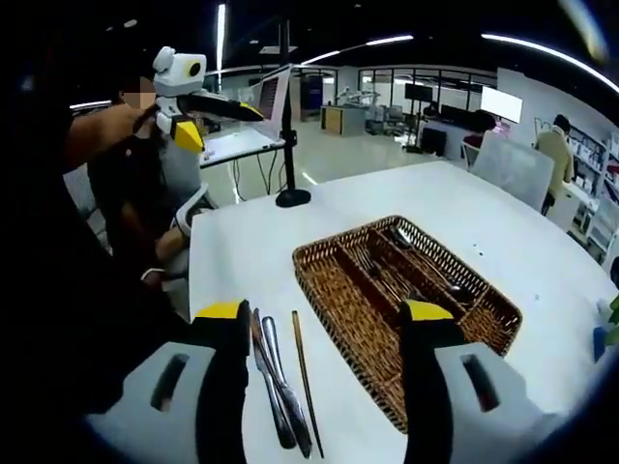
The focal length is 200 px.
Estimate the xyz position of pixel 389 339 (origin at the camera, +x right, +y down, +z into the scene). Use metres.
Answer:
(0.098, 0.177, 0.240)

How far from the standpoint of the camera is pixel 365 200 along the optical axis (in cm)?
58.7

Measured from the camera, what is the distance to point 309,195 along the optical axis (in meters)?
0.584

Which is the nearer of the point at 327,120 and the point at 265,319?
the point at 265,319

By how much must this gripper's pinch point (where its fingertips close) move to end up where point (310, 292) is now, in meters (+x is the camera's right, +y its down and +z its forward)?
(-0.025, 0.058, 0.157)

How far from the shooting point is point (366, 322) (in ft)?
0.882

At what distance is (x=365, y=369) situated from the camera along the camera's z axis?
0.586ft

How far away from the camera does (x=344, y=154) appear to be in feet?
11.997

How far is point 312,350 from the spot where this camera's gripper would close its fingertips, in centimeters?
17.3

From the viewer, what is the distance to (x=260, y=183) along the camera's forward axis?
2675mm

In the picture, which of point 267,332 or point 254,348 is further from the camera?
point 267,332

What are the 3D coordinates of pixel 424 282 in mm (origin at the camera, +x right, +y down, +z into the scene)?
(172, 112, 294)

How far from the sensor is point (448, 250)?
1.065ft

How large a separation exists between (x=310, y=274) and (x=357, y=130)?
530.4 cm

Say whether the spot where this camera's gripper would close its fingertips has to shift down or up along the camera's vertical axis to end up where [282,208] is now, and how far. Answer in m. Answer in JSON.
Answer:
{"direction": "up", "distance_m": 0.075}

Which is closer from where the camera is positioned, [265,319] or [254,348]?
[254,348]

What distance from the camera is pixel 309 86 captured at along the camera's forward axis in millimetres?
5651

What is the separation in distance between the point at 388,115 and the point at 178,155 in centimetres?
562.4

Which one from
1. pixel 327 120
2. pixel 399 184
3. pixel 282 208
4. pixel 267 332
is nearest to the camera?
pixel 267 332

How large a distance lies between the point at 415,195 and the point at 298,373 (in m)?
0.594

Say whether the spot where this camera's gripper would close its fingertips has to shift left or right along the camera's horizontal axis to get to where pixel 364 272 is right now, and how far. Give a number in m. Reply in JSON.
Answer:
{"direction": "right", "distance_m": 0.057}

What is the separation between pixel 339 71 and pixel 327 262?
6929 millimetres

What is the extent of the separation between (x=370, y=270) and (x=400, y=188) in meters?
0.406

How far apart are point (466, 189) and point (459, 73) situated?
5.576 meters

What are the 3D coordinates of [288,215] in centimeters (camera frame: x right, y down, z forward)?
(-8.2, -0.1, 52.7)

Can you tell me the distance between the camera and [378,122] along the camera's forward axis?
202.40 inches

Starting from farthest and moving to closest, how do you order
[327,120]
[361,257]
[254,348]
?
1. [327,120]
2. [361,257]
3. [254,348]
